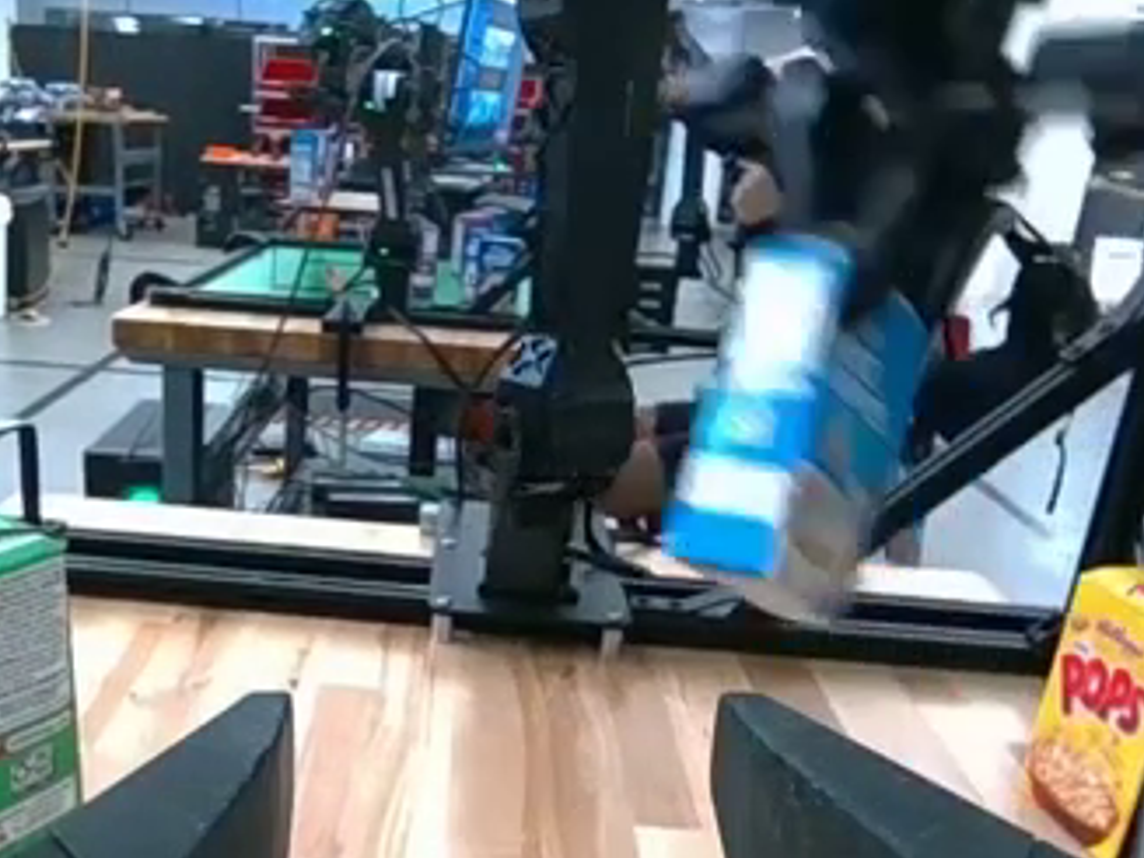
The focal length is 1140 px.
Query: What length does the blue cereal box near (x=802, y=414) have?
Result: Approx. 11.7 centimeters
